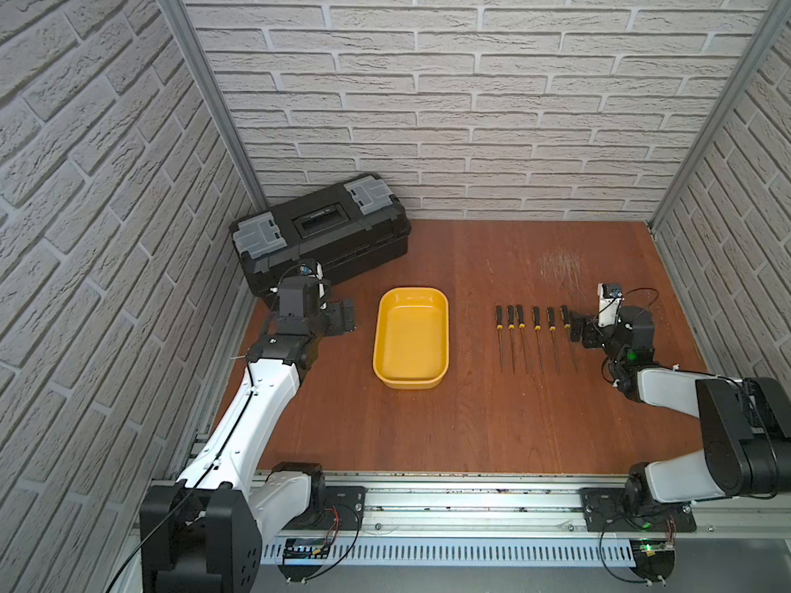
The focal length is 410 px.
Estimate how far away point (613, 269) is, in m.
1.12
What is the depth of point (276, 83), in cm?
94.6
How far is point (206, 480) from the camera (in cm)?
41.4
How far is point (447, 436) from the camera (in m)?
0.84
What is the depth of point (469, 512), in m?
0.77
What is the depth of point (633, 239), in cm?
120.4
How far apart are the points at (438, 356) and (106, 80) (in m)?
0.79
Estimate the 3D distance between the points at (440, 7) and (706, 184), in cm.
79.0
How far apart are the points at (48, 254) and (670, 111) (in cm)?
123.6
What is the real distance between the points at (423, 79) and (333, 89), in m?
0.22
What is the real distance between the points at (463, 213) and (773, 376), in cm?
83.5
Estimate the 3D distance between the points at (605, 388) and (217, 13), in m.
1.15
